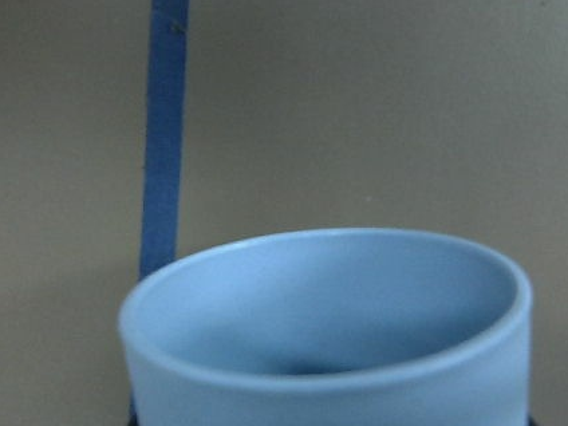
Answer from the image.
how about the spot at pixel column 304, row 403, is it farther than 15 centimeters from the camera No.
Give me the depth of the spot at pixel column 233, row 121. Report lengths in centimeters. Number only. 18.3
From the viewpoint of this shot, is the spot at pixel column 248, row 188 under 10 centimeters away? No.
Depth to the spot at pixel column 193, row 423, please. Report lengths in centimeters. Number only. 11.2
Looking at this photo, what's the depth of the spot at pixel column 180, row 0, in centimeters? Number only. 17.7
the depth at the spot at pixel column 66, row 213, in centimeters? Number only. 18.0
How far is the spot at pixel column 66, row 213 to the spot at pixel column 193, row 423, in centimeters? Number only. 9.1
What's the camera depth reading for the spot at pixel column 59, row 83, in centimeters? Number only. 17.6
